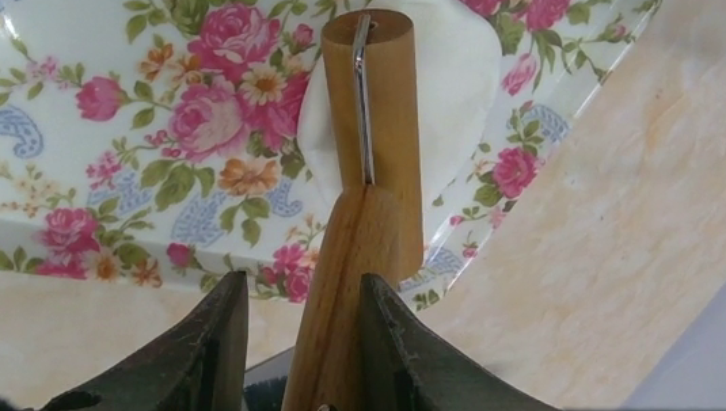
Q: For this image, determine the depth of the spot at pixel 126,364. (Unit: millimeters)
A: roughly 85 mm
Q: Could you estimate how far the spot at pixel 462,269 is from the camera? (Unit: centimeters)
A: roughly 31.8 cm
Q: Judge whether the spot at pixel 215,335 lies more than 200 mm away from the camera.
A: no
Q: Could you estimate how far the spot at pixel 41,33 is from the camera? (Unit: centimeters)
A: roughly 16.6 cm
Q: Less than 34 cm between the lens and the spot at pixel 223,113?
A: yes
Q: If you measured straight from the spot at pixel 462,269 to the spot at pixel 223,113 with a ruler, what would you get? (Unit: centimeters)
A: roughly 16.3 cm
